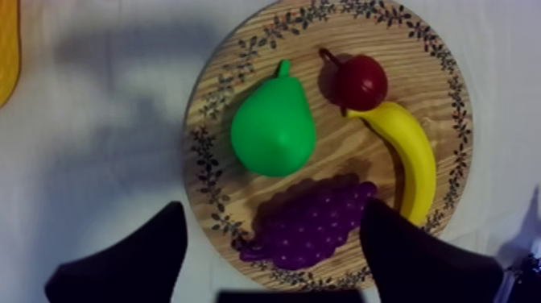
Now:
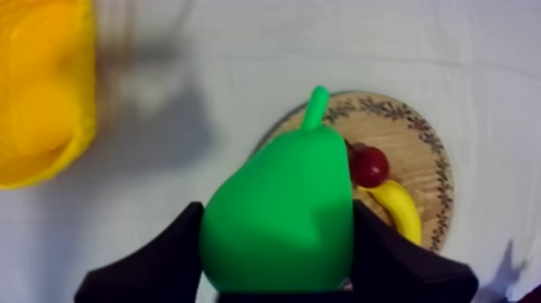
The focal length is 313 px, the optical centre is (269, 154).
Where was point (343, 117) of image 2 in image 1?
[319, 19]
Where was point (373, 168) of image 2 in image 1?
[365, 81]
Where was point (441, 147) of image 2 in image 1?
[453, 62]
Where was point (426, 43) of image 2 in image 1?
out of view
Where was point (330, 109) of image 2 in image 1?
[301, 8]
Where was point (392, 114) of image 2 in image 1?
[386, 18]
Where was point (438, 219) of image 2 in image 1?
[455, 157]
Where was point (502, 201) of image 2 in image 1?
[527, 138]
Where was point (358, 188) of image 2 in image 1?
[348, 112]
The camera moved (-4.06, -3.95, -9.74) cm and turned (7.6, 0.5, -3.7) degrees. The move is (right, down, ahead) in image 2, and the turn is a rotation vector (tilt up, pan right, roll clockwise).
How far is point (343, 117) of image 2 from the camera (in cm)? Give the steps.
Match in image 1: (319, 19)
Lens distortion: too large to triangulate
Depth: about 38.2 cm
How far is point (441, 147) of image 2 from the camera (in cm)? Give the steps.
Match in image 1: (453, 62)
Lens distortion: too large to triangulate
Depth: about 41.1 cm
